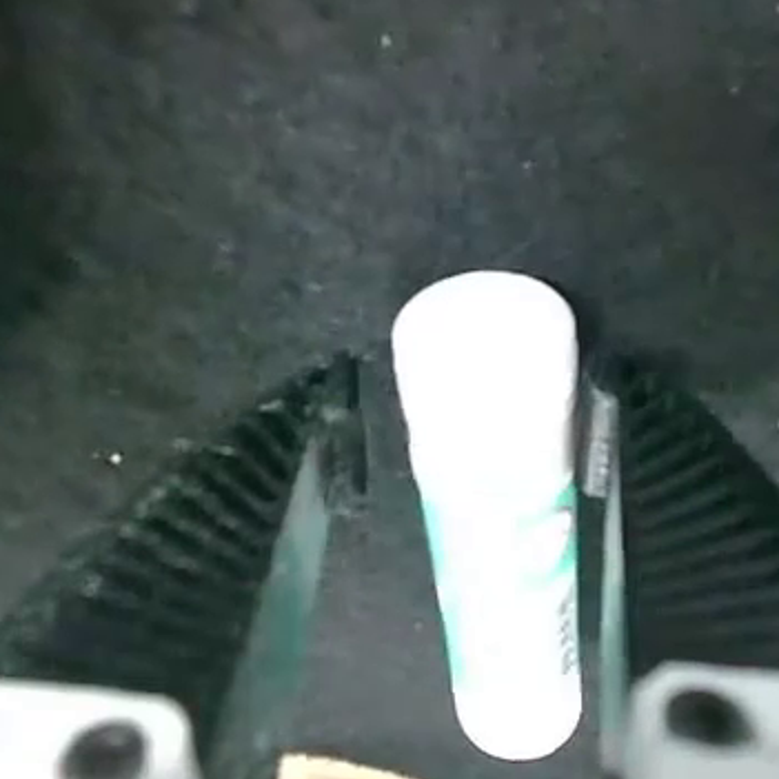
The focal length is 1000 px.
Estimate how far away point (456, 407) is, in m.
0.12
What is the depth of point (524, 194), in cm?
10.8
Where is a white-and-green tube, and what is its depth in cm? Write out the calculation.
Pixel: (493, 511)
Opposite edges: (425, 520), (576, 511)
Apparent span = √((576 - 425)² + (520 - 511)²) = 151 px
True span ≈ 2.0 cm
Distance = focal length · true span / apparent span = 1000 · 2.0 / 151 = 13.2 cm
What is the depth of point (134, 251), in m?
0.12
